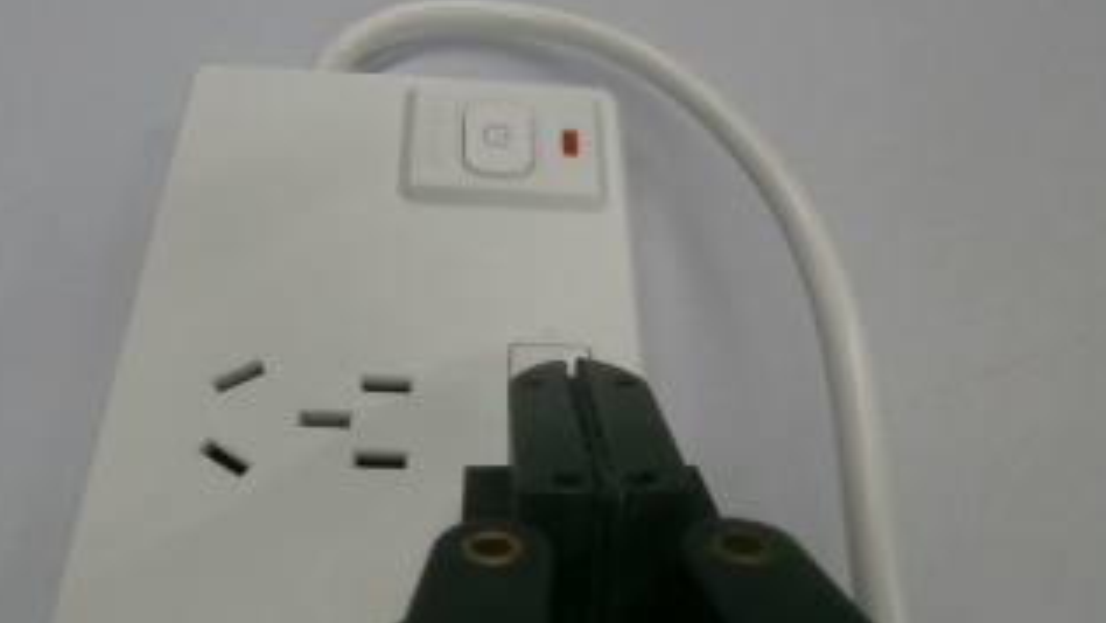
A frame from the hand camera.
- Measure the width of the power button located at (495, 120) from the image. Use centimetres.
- 1.3 centimetres.
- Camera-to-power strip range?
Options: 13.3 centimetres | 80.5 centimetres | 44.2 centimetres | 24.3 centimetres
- 13.3 centimetres
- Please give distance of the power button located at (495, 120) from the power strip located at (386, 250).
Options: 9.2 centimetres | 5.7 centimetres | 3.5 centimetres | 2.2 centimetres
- 3.5 centimetres
